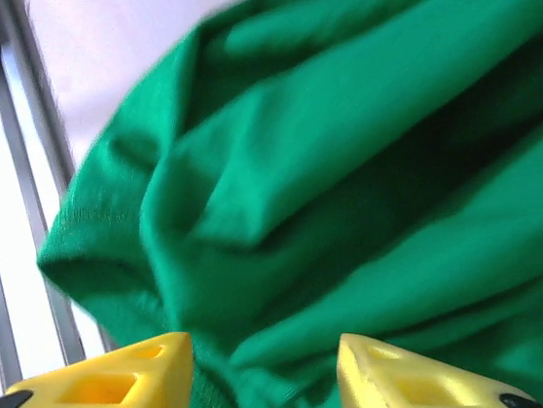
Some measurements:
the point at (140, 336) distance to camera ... 15.4 centimetres
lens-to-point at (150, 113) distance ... 17.5 centimetres
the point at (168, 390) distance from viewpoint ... 7.3 centimetres
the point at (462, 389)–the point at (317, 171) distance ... 6.0 centimetres
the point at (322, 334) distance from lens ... 10.7 centimetres
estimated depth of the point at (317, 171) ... 10.5 centimetres
